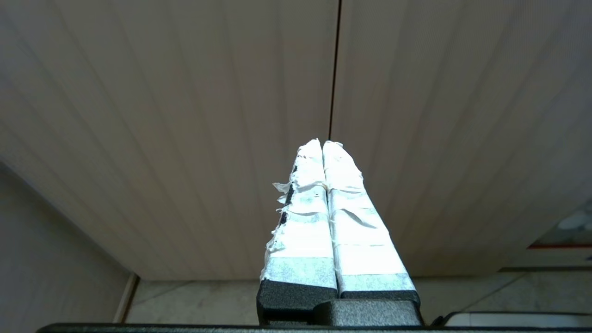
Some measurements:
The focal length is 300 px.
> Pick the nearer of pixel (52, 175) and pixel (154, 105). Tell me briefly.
Weighing pixel (52, 175) against pixel (154, 105) for camera distance, the nearer is pixel (154, 105).
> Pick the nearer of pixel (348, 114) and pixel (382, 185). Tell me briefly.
Weighing pixel (348, 114) against pixel (382, 185) for camera distance, the nearer is pixel (348, 114).
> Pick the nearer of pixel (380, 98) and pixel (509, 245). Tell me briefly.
Weighing pixel (380, 98) against pixel (509, 245) for camera distance, the nearer is pixel (380, 98).
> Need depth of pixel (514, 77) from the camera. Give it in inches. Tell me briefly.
The distance from the camera to pixel (514, 77) is 11.3 inches.
